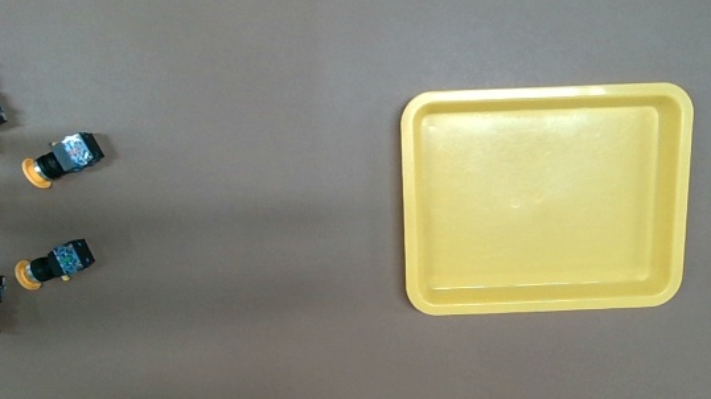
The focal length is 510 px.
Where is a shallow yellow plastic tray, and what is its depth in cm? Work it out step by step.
Location: (546, 194)
Edges: (404, 204), (686, 193)
Span in pixels = sqrt((686 - 404)^2 + (204 - 193)^2) = 282 px
Actual span: about 33.1 cm
Depth = focal length * actual span / span in pixels = 510 * 33.1 / 282 = 59.9 cm
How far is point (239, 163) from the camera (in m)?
0.615
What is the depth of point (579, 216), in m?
0.624
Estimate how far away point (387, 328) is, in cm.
65.1
